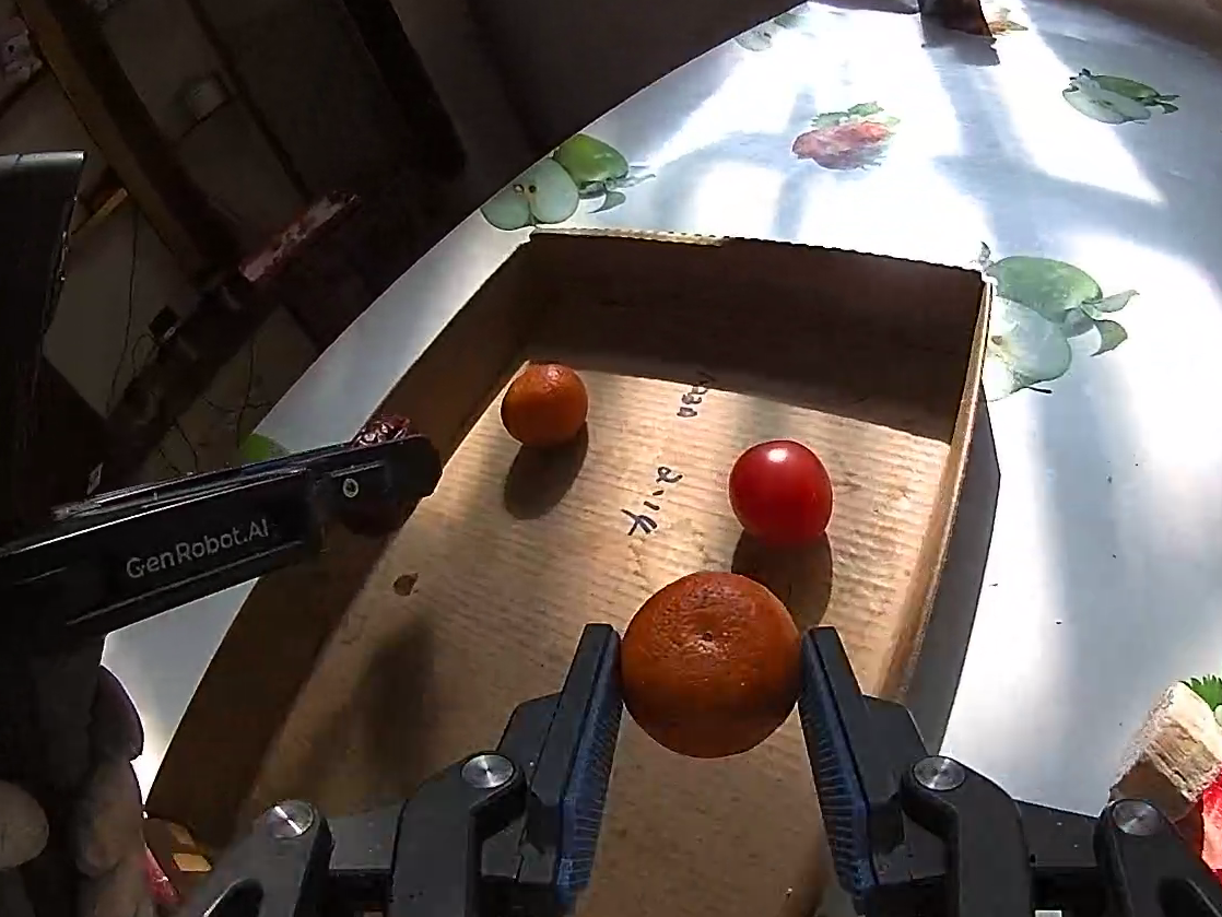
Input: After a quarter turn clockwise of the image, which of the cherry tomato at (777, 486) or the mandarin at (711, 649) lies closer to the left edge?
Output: the mandarin
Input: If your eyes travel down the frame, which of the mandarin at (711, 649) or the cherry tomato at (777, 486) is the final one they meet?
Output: the mandarin
